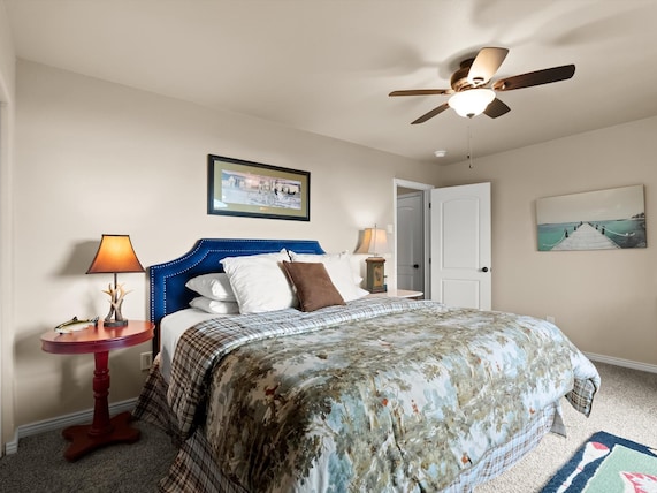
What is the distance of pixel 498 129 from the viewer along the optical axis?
3.62 metres

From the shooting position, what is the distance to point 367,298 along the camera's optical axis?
9.57 ft

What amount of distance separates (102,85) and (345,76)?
1.74m

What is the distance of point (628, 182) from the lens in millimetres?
3556

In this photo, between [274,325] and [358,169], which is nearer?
[274,325]

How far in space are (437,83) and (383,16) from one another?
922 mm

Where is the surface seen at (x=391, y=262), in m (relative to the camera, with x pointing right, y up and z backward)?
(0.79, -0.20, -4.40)

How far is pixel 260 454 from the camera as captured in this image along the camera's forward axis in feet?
3.70

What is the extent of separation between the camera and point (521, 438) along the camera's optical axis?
191 centimetres

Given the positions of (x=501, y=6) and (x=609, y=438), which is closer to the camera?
(x=501, y=6)

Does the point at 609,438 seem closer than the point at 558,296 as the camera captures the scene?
Yes

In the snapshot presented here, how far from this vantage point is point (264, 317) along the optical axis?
2.08 metres

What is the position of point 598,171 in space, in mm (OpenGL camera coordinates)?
(2783, 778, -3725)

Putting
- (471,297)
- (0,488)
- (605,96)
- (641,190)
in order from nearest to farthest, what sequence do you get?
(0,488)
(605,96)
(641,190)
(471,297)

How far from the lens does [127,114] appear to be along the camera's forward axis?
99.0 inches

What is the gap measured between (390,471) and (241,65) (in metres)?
2.41

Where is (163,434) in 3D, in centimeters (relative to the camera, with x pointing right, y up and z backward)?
(-103, -118, -213)

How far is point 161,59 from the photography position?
2210 mm

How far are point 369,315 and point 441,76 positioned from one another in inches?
69.2

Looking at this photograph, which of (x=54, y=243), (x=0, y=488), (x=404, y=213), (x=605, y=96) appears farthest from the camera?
(x=404, y=213)

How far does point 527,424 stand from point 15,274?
3084mm

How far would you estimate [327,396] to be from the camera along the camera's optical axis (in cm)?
113

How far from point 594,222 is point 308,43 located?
3.44 m
